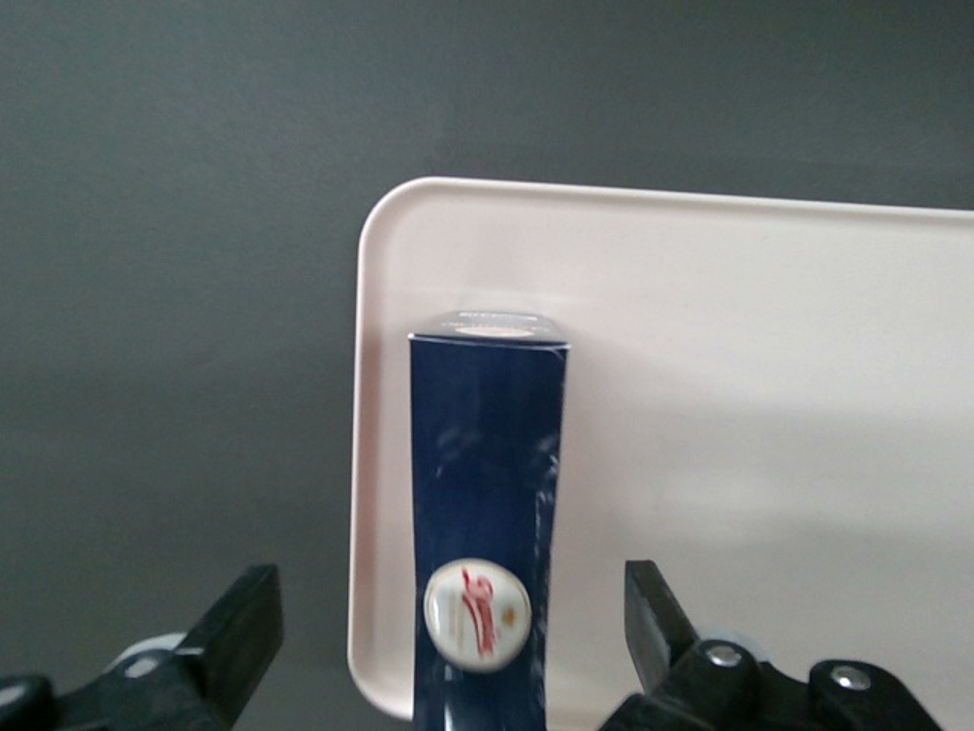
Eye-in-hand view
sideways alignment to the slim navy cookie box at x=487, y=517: Right by 1 cm
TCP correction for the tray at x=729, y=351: Right by 13 cm; up by 4 cm
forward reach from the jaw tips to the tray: 14 cm
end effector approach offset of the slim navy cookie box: 6 cm
